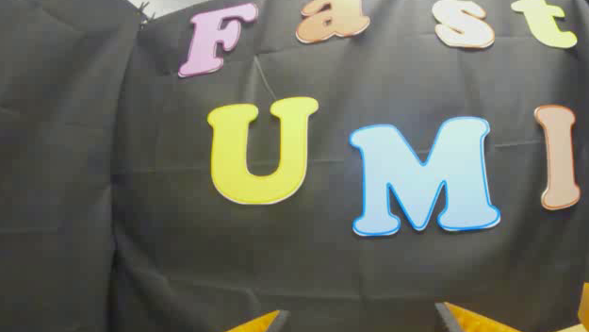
I need the actual distance from the spot at 510,85 to the spot at 547,233, not the on-screen one.
=> 428 mm.
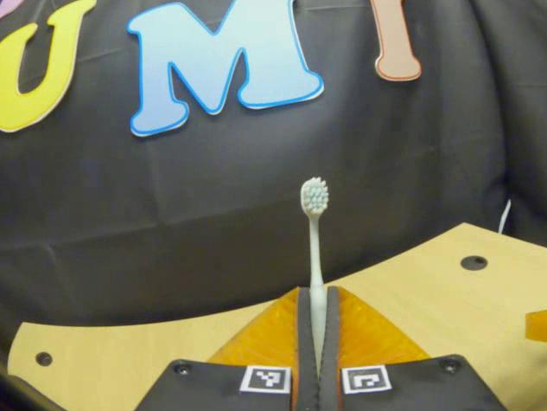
I need the actual distance from the spot at 494,118 to the spot at 477,194, not the on-screen one.
=> 293 mm.
